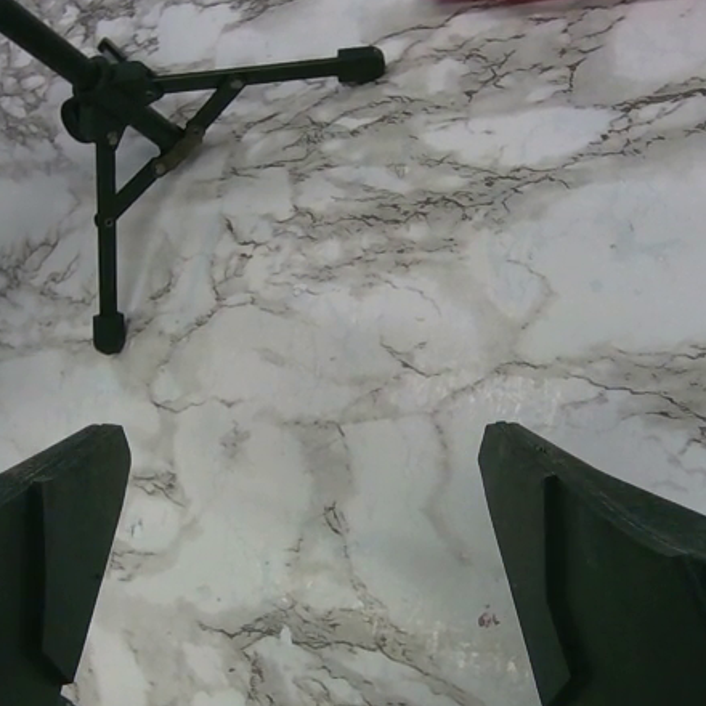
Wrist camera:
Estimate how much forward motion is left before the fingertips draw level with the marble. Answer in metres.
0.107 m
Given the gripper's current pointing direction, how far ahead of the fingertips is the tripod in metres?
0.193 m
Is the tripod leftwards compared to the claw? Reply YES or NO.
YES
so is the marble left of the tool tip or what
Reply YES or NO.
NO
